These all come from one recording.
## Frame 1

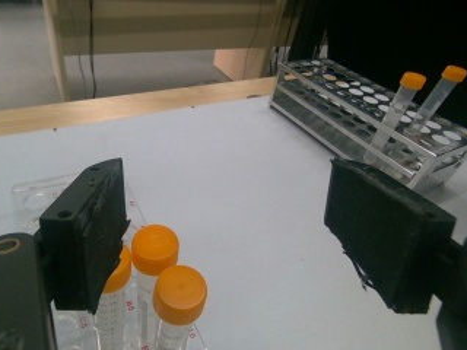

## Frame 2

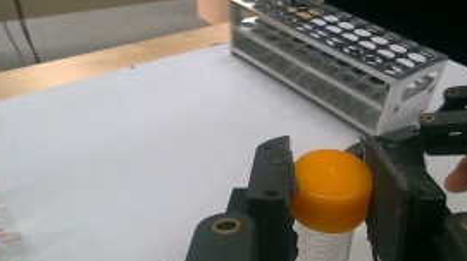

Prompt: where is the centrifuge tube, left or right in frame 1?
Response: left

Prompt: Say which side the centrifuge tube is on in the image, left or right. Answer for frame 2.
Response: right

